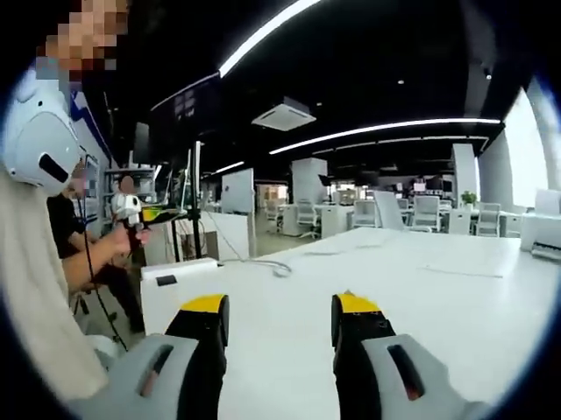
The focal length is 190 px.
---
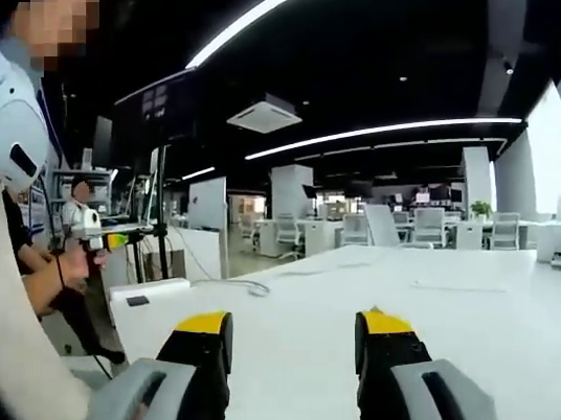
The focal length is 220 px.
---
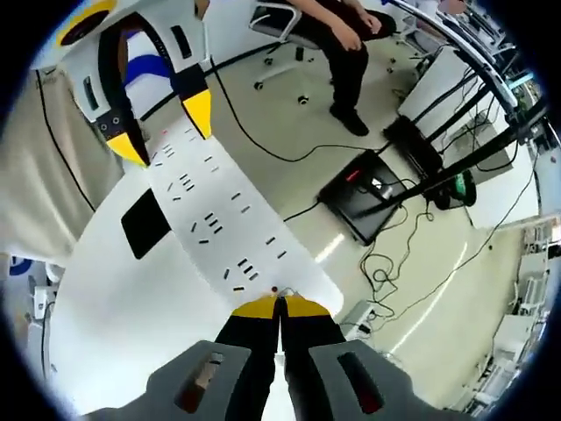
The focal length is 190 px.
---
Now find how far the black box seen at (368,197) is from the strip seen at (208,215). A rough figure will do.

3 ft

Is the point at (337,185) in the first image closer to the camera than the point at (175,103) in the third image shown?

no

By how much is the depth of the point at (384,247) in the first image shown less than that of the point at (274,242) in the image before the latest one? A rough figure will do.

12 ft

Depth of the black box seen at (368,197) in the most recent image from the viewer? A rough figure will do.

3 ft

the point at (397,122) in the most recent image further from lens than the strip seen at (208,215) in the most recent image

yes

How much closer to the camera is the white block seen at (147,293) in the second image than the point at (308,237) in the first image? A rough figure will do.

13 ft

